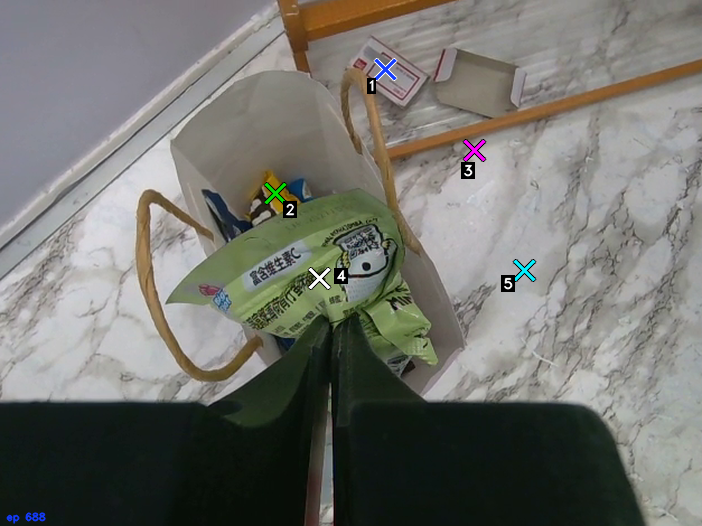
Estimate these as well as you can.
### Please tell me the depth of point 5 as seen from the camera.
395 mm

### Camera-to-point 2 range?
306 mm

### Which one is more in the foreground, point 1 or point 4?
Point 4

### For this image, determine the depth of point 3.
417 mm

